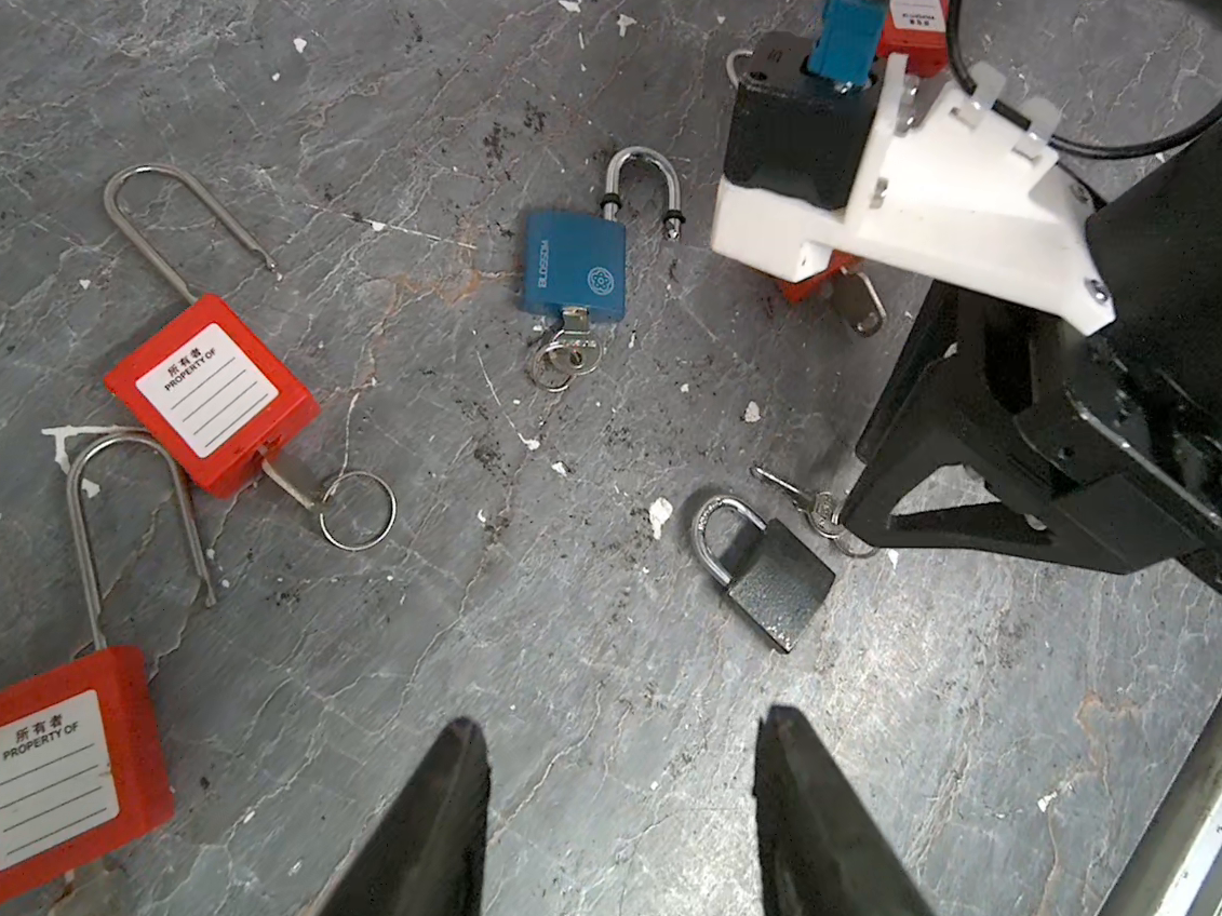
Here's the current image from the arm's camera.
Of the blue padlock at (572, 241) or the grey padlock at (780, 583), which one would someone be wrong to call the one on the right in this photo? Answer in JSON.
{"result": "the blue padlock"}
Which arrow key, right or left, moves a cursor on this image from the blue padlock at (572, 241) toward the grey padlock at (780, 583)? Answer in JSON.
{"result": "right"}
